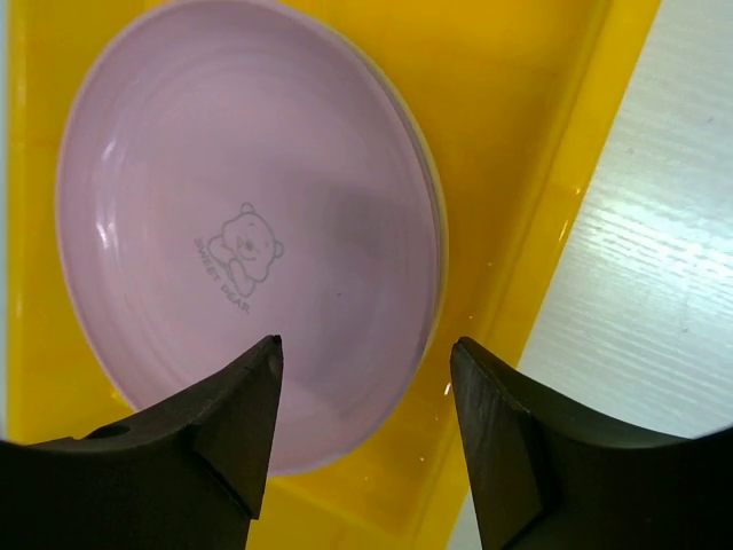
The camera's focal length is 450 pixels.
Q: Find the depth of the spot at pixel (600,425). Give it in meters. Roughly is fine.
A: Approximately 0.07 meters
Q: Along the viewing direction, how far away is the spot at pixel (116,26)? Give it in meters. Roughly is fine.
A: Approximately 0.22 meters
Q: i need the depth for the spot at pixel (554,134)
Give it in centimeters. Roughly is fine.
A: Approximately 18 centimeters
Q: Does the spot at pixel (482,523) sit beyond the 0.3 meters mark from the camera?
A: No
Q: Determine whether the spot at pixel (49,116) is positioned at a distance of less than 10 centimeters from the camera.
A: No
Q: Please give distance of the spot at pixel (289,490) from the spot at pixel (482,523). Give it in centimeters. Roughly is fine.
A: Approximately 19 centimeters
